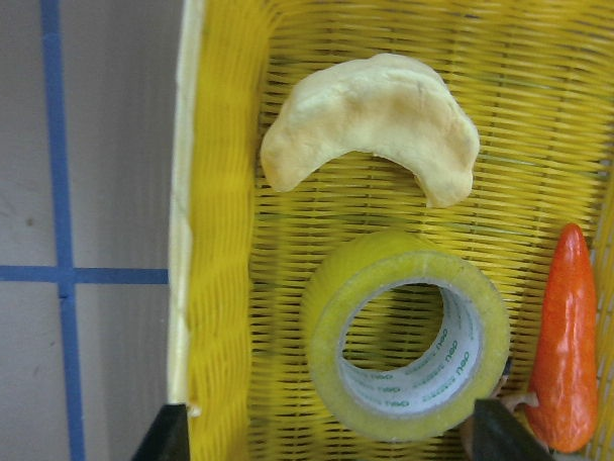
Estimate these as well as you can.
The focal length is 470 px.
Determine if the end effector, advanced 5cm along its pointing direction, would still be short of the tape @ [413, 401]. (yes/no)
Yes

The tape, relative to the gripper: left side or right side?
Right

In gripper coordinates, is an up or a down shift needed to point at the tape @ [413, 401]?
Down

